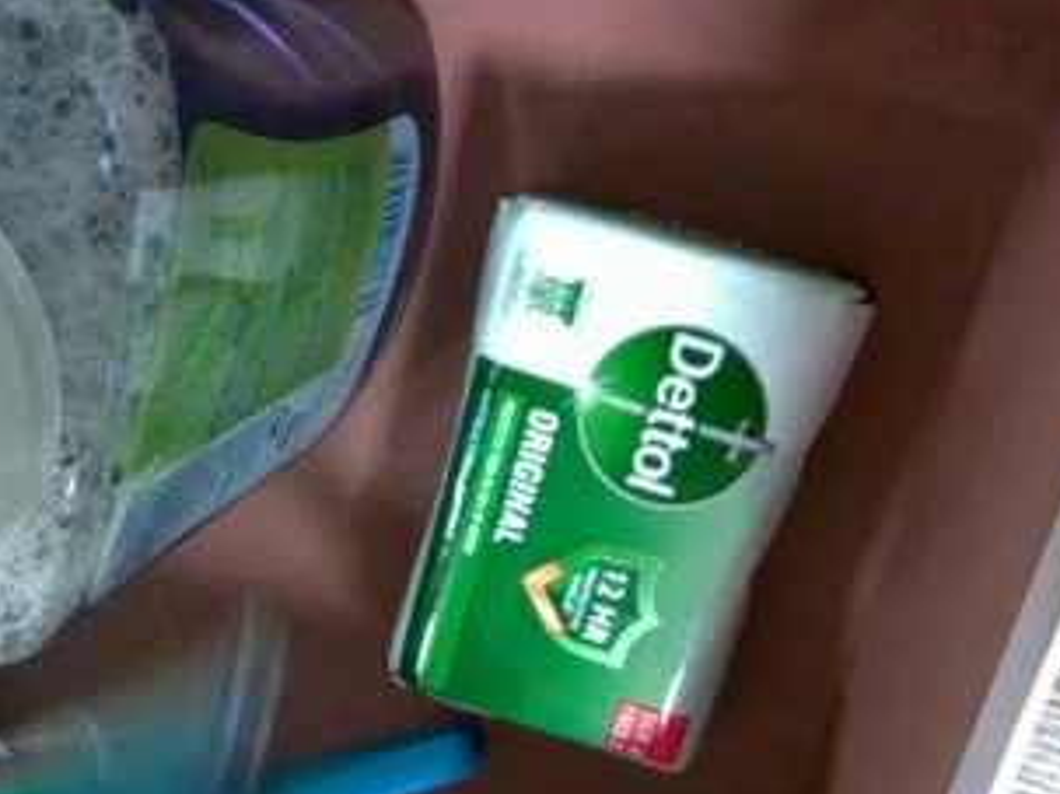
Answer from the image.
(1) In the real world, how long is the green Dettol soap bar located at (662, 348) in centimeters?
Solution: roughly 8.5 cm
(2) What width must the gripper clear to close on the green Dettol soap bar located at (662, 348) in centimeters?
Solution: roughly 5.1 cm
